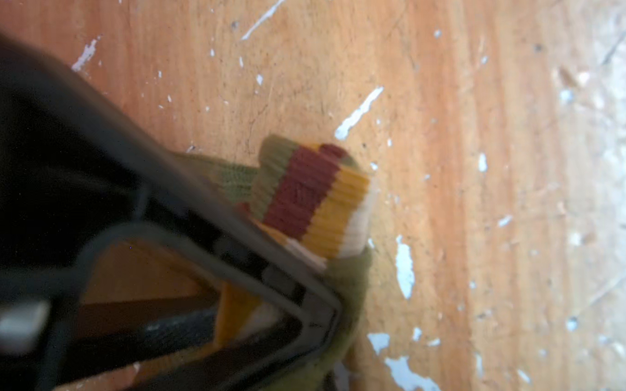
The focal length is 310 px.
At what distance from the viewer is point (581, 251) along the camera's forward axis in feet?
0.264

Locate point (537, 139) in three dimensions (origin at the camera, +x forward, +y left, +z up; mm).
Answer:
(84, -56, 13)

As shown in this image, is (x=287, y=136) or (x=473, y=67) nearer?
(x=473, y=67)

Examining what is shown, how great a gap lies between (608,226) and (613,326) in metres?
0.022

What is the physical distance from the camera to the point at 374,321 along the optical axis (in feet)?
0.324

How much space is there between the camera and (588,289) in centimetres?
8.0

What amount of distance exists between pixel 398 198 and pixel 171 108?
103 millimetres

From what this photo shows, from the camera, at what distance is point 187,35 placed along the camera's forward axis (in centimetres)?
12.9

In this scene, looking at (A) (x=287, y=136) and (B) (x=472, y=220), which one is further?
(A) (x=287, y=136)

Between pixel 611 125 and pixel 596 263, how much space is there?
0.099 ft

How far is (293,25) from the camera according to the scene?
0.360 feet

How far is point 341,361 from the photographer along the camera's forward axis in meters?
0.103

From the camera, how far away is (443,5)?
0.092 m

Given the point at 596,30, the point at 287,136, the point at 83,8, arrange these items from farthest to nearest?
1. the point at 83,8
2. the point at 287,136
3. the point at 596,30

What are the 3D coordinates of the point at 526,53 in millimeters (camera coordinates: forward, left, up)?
(85, -53, 33)

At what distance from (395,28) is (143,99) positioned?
113mm

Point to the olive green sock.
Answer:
(312, 192)

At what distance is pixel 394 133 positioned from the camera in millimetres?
97
